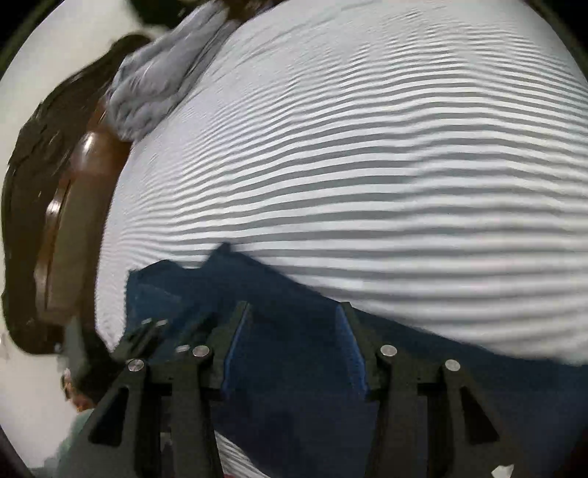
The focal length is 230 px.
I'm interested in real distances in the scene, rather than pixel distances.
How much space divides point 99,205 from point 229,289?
1059 mm

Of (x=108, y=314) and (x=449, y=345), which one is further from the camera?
(x=108, y=314)

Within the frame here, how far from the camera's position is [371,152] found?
0.684ft

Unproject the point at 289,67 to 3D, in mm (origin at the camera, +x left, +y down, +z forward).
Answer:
(2, -344, 331)

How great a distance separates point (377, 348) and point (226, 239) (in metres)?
0.26

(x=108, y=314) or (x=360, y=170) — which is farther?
(x=108, y=314)

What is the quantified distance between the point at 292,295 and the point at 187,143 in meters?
0.47

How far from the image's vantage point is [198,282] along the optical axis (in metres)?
0.28

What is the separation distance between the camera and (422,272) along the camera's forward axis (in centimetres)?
16.0

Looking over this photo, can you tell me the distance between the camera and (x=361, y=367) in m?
0.07

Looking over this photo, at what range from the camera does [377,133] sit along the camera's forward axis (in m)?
0.21

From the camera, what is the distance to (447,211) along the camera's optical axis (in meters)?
0.16

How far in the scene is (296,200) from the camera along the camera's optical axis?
24.5 centimetres

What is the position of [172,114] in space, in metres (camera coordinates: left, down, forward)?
(0.444, -0.500, 0.654)

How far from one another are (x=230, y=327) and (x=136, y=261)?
54.1 centimetres

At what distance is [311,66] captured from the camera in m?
0.30

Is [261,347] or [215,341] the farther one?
[261,347]
